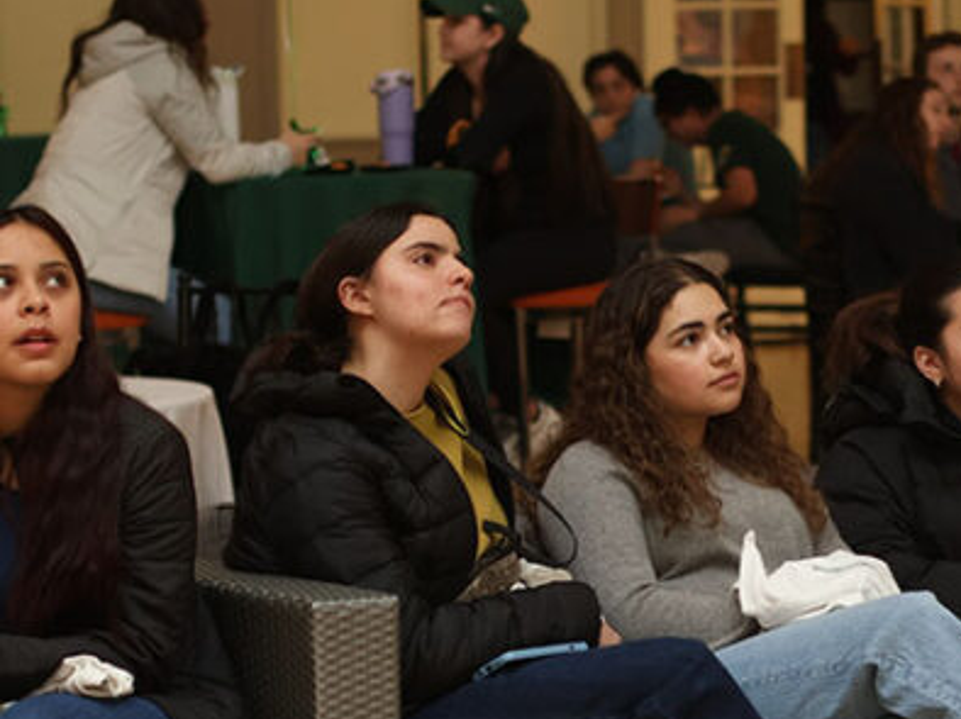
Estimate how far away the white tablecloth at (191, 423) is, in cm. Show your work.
Opposite edges: (148, 376), (228, 507)
Actual size ≈ 27.2 cm
Size in pixels = sqrt((228 - 148)^2 + (507 - 376)^2) = 153 px
Focal length ≈ 4170 px
Distance = focal length * actual size / size in pixels = 4170 * 27.2 / 153 = 741.3 cm
